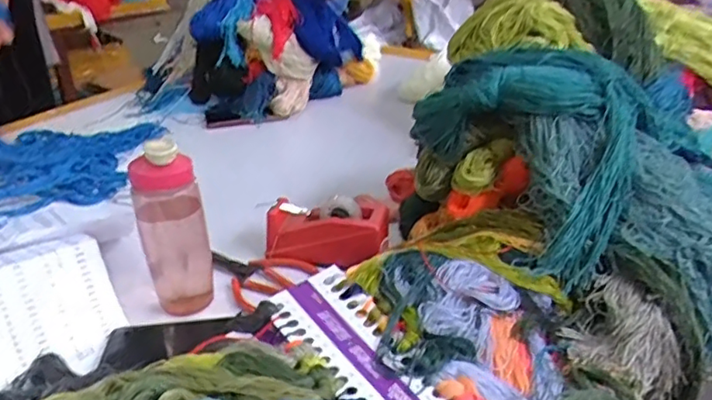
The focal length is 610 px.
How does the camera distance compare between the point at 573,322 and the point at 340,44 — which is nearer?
the point at 573,322

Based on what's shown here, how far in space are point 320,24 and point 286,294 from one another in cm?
85.1

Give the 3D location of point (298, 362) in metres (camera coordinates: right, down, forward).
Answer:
(-0.048, 0.134, 0.501)

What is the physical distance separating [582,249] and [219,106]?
35.15 inches

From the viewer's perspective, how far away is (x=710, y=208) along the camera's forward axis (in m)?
0.65

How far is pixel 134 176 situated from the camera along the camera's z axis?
607mm

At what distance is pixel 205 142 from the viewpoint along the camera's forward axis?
120.6 centimetres

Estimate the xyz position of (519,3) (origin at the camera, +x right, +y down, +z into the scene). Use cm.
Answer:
(26.2, -31.6, 97.4)

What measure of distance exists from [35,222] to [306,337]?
1.784 ft

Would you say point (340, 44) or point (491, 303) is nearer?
point (491, 303)

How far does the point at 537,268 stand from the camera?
613mm

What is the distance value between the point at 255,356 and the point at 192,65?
3.145 feet

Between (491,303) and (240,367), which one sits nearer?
(240,367)

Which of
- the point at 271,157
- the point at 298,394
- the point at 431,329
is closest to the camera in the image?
the point at 298,394

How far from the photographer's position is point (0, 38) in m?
0.91

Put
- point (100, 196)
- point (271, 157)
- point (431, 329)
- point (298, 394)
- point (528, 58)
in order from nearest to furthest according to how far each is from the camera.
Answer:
point (298, 394) → point (431, 329) → point (528, 58) → point (100, 196) → point (271, 157)

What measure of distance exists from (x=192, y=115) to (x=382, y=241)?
2.261 ft

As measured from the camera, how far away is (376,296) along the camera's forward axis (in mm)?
572

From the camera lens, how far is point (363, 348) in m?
0.52

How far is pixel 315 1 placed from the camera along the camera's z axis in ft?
4.28

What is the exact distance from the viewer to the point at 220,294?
72.1 centimetres

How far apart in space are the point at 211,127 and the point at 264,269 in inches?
21.70

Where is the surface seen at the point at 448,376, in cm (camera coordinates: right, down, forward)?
(7.5, 14.3, 49.1)
